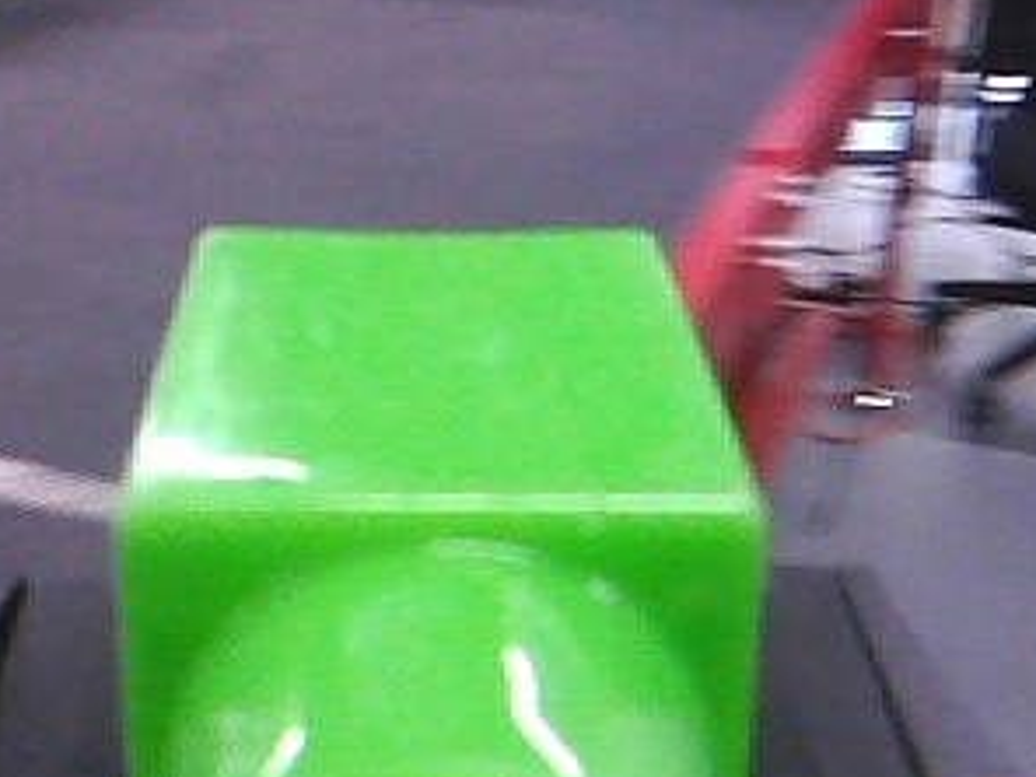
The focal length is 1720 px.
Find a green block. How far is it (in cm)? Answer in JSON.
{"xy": [442, 442], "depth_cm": 9.6}
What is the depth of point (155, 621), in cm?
8.9
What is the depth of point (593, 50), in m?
1.412
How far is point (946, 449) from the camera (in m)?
2.714
